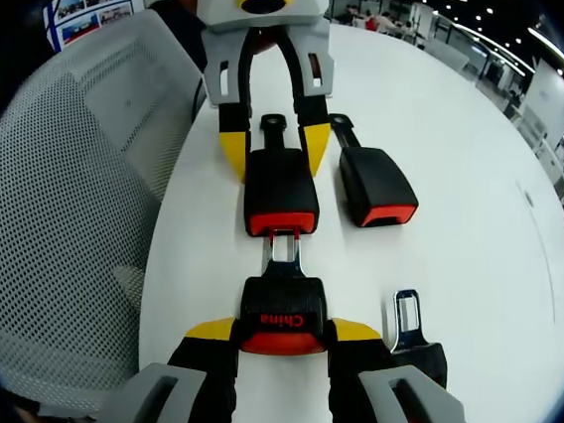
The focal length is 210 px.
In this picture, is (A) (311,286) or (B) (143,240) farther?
(B) (143,240)

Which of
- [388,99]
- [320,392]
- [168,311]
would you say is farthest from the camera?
[388,99]

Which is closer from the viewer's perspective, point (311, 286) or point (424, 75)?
point (311, 286)

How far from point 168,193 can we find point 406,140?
0.290 m

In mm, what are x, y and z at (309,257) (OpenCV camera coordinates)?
(20, 34, 152)

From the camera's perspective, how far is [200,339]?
2.97 inches

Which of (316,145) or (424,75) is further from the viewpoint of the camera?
(424,75)

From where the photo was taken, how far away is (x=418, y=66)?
20.63 inches

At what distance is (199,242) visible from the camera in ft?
0.510

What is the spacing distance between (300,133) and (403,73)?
50.8 centimetres

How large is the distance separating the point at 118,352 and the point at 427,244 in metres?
0.282

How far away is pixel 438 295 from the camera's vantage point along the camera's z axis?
0.132 meters

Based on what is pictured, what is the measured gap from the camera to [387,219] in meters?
0.155

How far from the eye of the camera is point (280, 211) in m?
0.140

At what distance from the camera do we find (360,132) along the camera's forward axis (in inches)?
9.19

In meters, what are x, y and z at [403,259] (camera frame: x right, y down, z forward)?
(0.101, 0.039, 0.150)

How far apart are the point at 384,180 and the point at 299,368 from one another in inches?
5.97

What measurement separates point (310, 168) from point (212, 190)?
0.088 meters

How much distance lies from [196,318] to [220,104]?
15.8 centimetres

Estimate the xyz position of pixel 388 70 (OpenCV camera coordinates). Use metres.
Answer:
(0.282, -0.373, 0.410)

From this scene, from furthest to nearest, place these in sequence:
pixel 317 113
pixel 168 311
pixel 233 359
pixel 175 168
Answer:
pixel 175 168
pixel 317 113
pixel 168 311
pixel 233 359

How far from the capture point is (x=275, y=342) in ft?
0.313

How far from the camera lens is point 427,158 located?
21.9 cm
